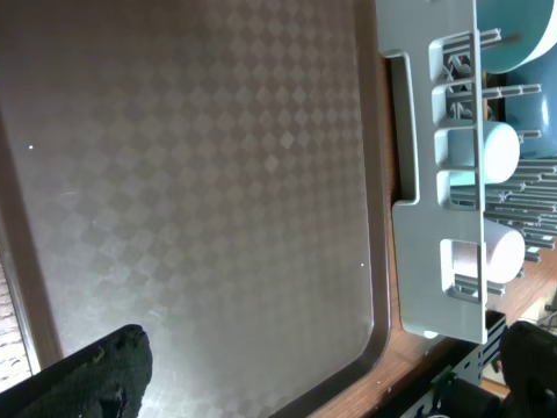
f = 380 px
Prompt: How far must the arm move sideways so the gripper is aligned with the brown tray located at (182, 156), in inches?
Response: 3.7 inches left.

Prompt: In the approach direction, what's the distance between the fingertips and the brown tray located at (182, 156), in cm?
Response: 17.5 centimetres.

